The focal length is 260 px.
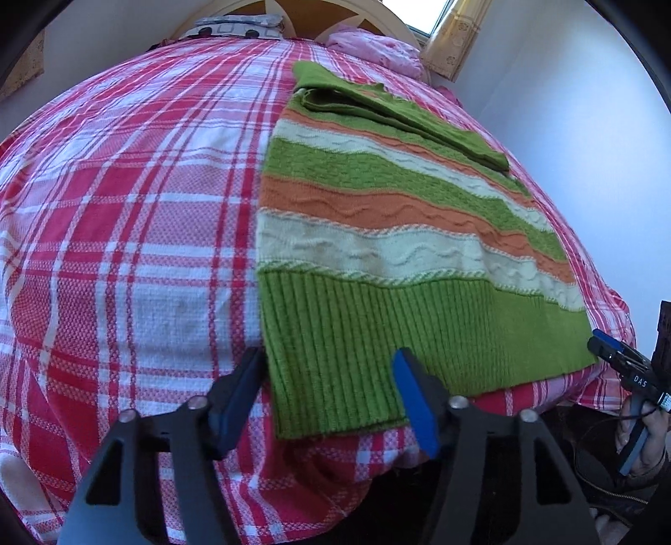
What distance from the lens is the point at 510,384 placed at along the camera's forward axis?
13.1 cm

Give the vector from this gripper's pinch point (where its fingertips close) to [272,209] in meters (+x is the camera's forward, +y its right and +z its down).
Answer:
(0.005, -0.031, -0.078)

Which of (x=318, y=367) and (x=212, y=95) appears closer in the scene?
(x=318, y=367)

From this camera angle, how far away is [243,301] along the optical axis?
4.50 inches

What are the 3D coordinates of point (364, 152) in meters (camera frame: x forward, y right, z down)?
(0.197, 0.031, -0.116)

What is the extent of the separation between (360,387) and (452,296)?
0.079m

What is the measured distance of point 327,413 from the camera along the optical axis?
100mm

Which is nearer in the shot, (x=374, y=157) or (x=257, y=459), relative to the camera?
(x=257, y=459)

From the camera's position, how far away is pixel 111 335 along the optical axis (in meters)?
0.091

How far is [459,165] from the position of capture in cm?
26.0

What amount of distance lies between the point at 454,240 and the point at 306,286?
0.113 m

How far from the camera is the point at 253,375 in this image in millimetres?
94

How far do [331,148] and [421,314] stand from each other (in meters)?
0.150

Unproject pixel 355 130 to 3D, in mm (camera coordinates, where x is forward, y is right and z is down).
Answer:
(234, 29, -165)

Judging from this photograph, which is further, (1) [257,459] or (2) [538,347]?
(2) [538,347]

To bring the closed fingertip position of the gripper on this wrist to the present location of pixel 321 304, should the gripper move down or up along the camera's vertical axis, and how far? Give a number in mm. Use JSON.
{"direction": "up", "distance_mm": 27}

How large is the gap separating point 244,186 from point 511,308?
20.5 centimetres

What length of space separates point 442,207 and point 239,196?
150 mm

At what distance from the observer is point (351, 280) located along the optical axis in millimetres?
130

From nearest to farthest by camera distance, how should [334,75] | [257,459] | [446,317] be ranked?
[257,459], [446,317], [334,75]

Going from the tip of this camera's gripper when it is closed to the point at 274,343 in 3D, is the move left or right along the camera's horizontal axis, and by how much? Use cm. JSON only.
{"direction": "left", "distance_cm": 2.2}

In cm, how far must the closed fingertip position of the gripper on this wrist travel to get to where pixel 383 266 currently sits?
5.7

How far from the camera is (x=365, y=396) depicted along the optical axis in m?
0.107

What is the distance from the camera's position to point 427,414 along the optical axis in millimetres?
72

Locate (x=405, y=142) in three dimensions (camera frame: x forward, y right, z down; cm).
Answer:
(24.6, 8.7, -16.2)

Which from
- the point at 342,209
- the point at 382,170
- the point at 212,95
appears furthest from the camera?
the point at 212,95

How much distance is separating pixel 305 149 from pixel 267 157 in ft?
0.111
